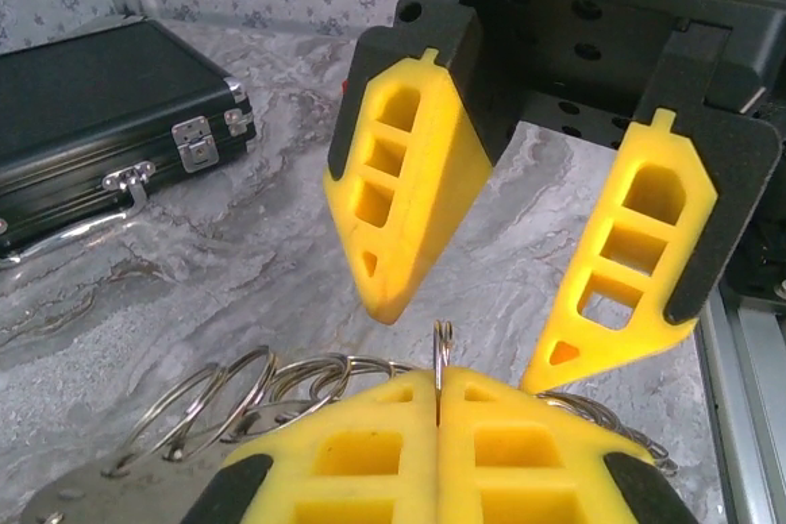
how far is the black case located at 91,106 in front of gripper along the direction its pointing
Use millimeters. 304 millimeters in the pointing direction.
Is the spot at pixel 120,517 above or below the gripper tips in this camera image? The spot at pixel 120,517 appears below the gripper tips in the camera image.
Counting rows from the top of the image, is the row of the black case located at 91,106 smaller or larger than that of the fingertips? The row number is smaller for the black case located at 91,106.
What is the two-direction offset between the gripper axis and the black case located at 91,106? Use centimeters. To line the gripper up with the black case located at 91,106 in its own frame, it should move 25.0 centimeters to the left and 3.1 centimeters down.
